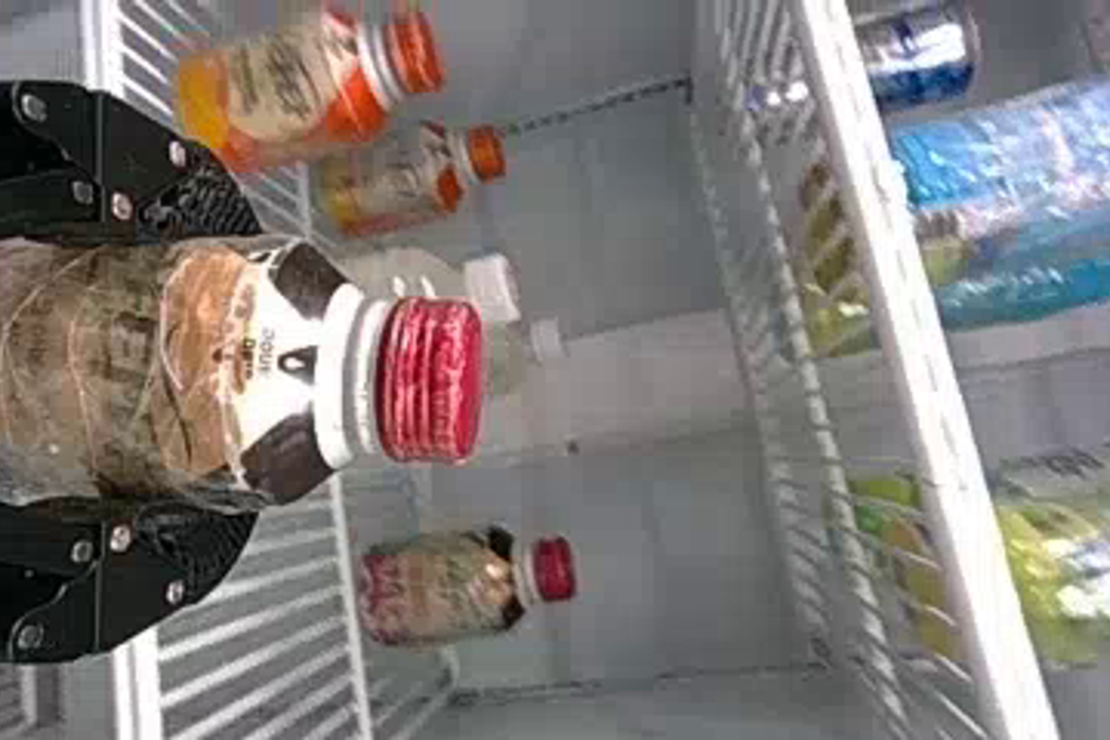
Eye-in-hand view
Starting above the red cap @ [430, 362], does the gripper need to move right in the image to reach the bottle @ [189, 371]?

No

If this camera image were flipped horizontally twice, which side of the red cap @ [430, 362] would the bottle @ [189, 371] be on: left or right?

Left

